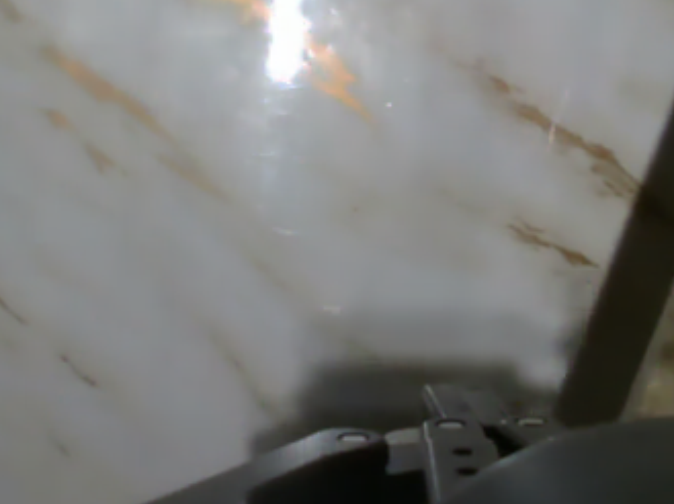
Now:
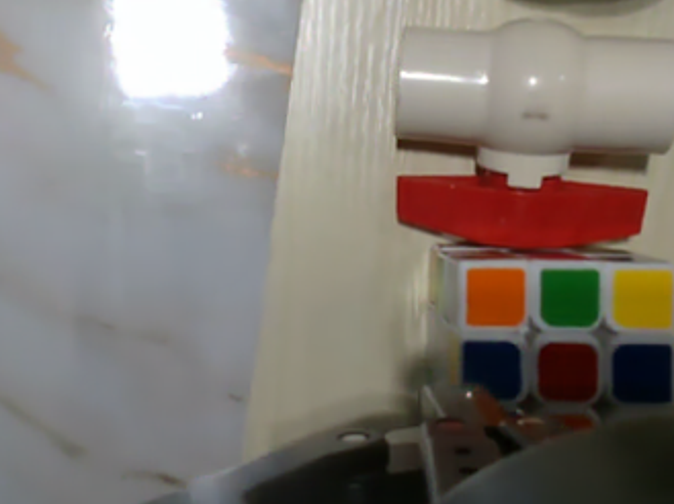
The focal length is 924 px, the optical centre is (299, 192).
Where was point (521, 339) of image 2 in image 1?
out of view
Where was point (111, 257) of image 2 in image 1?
[393, 286]
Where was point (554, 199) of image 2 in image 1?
out of view
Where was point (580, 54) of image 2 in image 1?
out of view
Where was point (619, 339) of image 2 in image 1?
out of view
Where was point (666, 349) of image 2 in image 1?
out of view
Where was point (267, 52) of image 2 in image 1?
[586, 130]
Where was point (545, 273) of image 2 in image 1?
out of view
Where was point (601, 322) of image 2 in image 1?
out of view
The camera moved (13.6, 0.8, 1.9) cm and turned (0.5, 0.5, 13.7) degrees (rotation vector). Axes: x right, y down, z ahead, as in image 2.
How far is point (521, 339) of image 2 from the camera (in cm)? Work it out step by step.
Match in image 1: out of view, so can't triangulate
Estimated depth ≈ 23.5 cm
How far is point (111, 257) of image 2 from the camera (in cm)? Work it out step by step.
Match in image 1: (393, 286)
Lens distortion: small
Without the rotation = (393, 286) rotated by (-0.5, -0.5, -13.7) degrees = (406, 270)
Disparity in x = 406 − 111 = 295 px
Pixels from centre = 406 − 299 = 107 px
Depth = (focal length × move right − pixels from centre × move ahead) ÷ disparity = (924 × 13.6 − 107 × 1.9) ÷ 295 = (12566.4 − 203.3) ÷ 295 = 12363.1 ÷ 295 = 41.9 cm
